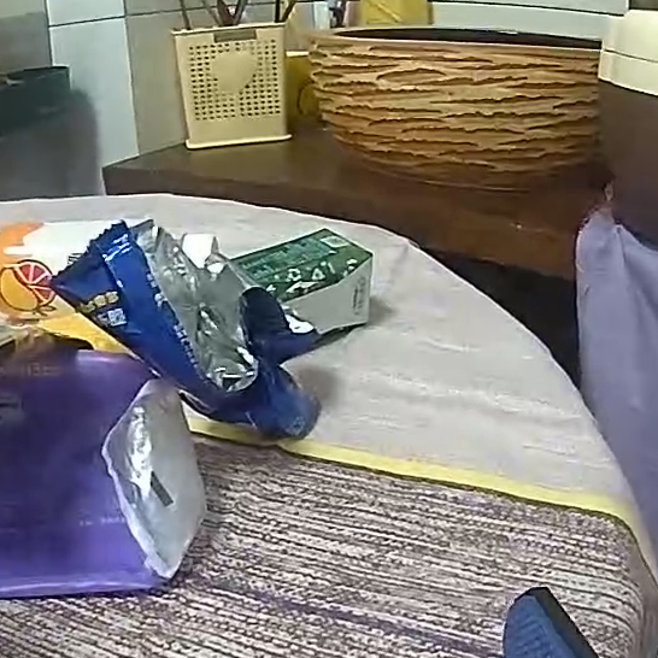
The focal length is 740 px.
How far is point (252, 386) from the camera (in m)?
0.302
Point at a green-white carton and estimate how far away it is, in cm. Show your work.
Position in the image: (316, 275)
Edges: (265, 247), (369, 304)
Apparent span = sqrt((369 - 265)**2 + (304 - 247)**2) = 119 px
Physical span ~ 6.7 cm
Depth = focal length * physical span / apparent span = 740 * 6.7 / 119 = 41.7 cm
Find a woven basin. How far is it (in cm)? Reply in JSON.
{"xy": [454, 100], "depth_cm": 59.5}
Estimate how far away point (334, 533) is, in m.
0.278
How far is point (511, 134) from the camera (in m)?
0.597
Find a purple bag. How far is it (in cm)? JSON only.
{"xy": [1, 498], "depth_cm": 28.3}
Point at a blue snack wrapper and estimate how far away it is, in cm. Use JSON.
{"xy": [197, 330], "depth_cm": 26.9}
